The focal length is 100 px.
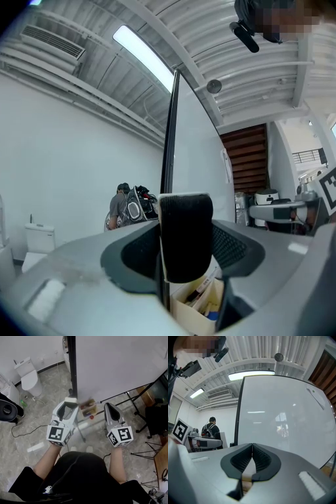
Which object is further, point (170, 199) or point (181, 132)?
point (181, 132)

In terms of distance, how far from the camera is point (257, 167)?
2214 millimetres

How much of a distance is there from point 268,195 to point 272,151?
1.221 meters

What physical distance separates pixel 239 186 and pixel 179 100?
12.140 feet

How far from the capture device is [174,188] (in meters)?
0.192

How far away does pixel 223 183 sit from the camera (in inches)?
23.99

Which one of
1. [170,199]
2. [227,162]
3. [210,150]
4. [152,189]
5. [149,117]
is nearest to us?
[170,199]

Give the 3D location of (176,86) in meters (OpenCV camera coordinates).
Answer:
(0.020, -0.272, 0.275)

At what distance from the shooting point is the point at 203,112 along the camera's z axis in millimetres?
493

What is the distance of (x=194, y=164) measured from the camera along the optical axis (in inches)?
11.11

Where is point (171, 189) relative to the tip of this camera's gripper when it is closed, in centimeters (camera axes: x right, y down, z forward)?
(-1.6, -1.5, 7.7)

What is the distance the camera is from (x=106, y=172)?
1598 millimetres

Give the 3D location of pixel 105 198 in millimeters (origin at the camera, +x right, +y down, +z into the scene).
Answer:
(-1031, 488, 1474)

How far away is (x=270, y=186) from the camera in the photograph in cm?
220.1

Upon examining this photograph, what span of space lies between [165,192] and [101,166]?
70.31 inches

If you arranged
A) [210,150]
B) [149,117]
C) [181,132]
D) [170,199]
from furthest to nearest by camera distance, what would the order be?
[149,117]
[210,150]
[181,132]
[170,199]

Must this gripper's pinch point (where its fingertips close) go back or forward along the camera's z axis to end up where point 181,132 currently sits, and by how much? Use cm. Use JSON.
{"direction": "forward", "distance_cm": 14.3}

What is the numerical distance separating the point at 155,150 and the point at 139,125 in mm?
830

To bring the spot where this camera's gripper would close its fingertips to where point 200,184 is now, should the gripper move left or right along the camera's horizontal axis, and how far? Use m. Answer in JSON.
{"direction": "right", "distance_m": 0.079}

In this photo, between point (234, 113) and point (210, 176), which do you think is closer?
point (210, 176)

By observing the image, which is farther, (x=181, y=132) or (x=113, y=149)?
(x=113, y=149)

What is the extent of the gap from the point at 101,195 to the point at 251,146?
11.337 feet

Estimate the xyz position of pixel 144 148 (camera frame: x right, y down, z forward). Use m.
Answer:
(-0.554, -0.457, 2.323)

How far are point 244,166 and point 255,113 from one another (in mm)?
1606

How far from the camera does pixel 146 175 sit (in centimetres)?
218.2

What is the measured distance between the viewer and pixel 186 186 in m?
0.227

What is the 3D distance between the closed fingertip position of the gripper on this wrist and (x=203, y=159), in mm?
285
